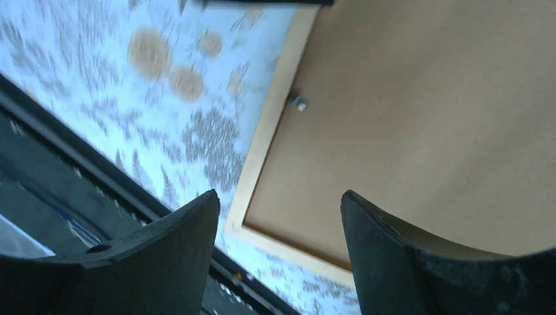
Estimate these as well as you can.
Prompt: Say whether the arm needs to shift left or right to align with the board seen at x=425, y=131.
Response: right

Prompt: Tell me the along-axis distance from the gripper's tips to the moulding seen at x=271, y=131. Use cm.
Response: 9 cm

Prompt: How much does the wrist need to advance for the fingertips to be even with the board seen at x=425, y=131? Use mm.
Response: 74 mm

